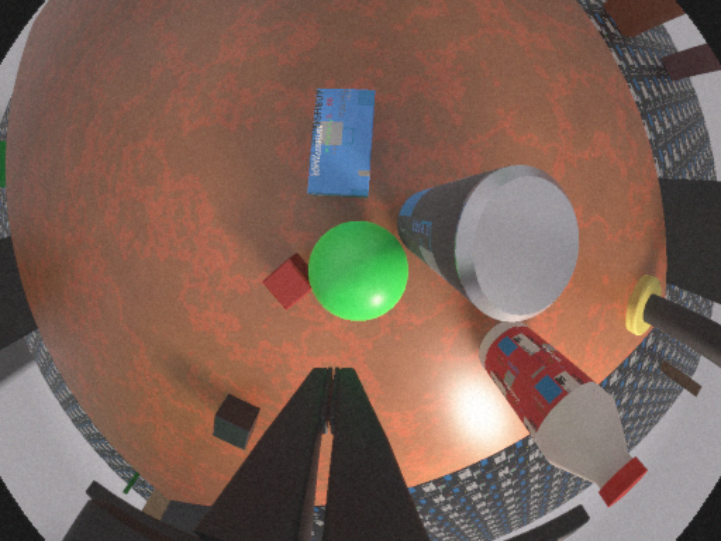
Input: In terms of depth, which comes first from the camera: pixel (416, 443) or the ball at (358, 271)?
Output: ball at (358, 271)
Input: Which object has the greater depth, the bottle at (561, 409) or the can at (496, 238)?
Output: bottle
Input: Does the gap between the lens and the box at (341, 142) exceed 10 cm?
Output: Yes.
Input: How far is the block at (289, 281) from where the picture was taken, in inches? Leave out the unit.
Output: 7.1
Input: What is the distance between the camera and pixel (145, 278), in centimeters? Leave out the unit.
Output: 20.9
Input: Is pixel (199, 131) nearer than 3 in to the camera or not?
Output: No.
